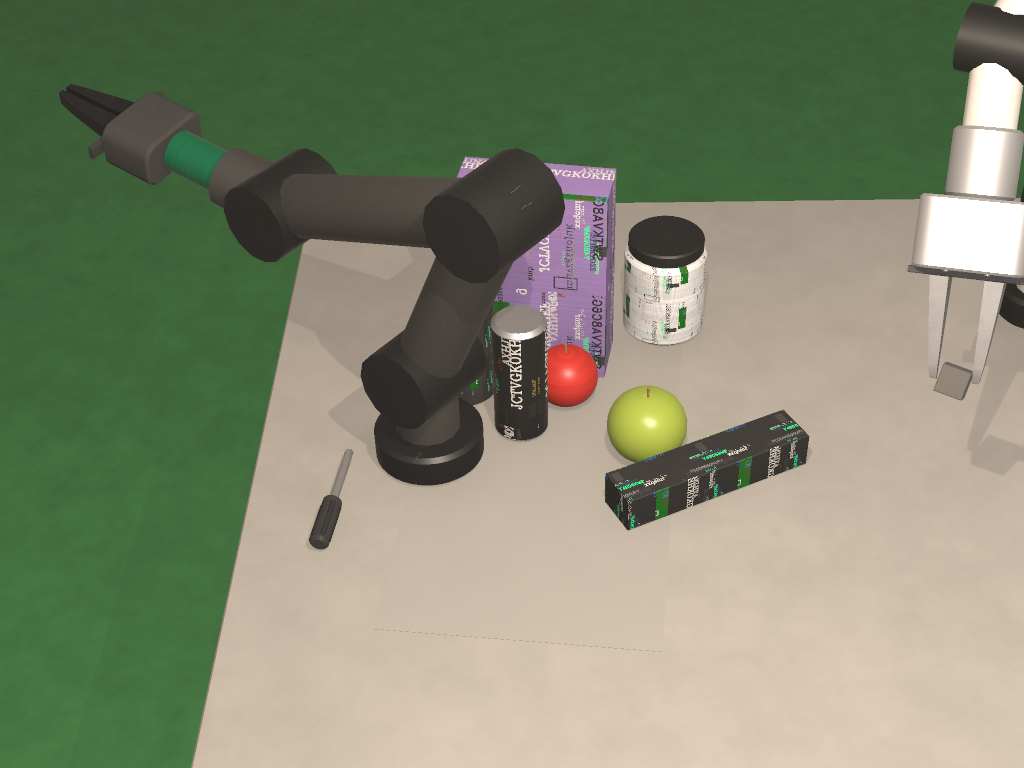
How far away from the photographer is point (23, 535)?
251.7 centimetres

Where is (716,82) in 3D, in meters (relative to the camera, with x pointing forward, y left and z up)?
(3.631, -0.485, 0.716)

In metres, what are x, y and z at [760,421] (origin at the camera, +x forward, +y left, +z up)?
(1.466, -0.238, -0.036)

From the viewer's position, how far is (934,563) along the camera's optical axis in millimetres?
1369

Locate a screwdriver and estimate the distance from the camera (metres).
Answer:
[330,508], 1.415 metres

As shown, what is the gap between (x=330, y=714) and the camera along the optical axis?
1256 millimetres

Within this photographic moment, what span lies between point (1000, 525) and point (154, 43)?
2.97 m

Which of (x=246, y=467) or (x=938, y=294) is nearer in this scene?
(x=938, y=294)

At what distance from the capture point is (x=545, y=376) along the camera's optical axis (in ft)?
4.83

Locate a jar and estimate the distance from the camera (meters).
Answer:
[664,280], 1.559 meters

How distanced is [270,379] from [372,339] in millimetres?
1209

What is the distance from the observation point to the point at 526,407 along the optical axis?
1476 mm

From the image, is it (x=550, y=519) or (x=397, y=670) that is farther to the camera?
(x=550, y=519)

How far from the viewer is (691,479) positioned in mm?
1407

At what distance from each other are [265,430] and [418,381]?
0.23 metres

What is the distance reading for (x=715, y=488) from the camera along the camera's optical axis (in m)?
1.43

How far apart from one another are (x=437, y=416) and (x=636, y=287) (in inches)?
10.99

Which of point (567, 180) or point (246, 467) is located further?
point (246, 467)

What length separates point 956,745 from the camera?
3.992ft
